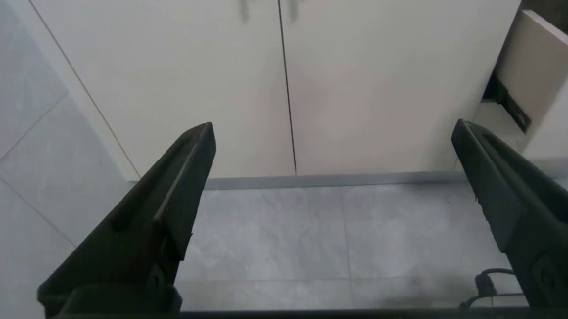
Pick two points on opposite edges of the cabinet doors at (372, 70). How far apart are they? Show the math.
True span ~ 40.7 cm
Endpoints: (288, 70), (491, 70)
Span in the image = 491 - 288 = 203 px
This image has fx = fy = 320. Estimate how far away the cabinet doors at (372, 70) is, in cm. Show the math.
Depth = focal length * true span / span in the image = 320 * 40.7 / 203 = 64.2 cm
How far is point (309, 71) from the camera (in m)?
0.61
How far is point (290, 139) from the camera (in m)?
0.74
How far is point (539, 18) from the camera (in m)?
0.53
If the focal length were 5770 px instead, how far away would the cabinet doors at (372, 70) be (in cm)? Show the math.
Depth = focal length * true span / span in the image = 5770 * 40.7 / 203 = 1156.8 cm
